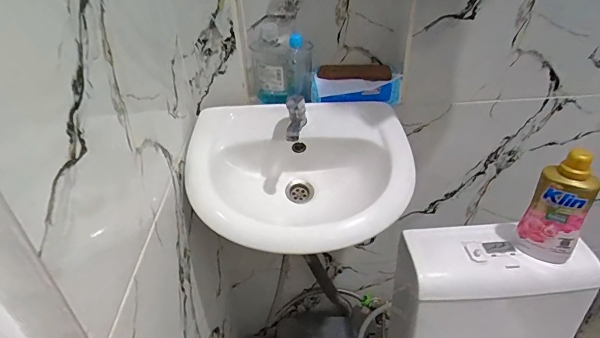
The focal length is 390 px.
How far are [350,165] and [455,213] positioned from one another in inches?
16.26

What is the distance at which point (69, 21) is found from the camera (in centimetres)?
38.4

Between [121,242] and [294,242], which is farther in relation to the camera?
[121,242]

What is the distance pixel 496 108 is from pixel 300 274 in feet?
2.252

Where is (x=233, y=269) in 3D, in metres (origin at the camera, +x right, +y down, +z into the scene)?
(-0.197, 0.296, 1.147)

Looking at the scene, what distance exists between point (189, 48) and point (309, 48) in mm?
242

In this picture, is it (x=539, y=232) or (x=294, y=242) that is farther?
(x=539, y=232)

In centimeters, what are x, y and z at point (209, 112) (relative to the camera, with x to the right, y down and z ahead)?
(-19.1, -11.8, 81.6)

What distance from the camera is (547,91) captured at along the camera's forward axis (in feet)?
2.733

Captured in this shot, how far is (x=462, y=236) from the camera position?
82.2 cm

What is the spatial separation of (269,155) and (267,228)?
0.655 ft

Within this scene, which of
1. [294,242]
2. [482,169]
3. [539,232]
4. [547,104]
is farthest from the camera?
[482,169]

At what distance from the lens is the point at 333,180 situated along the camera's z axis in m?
0.827

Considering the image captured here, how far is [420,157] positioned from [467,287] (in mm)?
318

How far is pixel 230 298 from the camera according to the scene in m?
1.181

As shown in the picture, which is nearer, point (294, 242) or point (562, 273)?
point (294, 242)

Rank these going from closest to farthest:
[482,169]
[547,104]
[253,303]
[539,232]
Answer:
[539,232] < [547,104] < [482,169] < [253,303]

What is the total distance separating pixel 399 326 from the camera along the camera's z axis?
123.9cm

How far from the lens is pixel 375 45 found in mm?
837

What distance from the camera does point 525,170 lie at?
964mm

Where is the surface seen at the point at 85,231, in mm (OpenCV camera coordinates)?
(-423, 123, 766)

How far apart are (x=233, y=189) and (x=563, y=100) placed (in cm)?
72.8

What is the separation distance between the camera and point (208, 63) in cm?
78.8
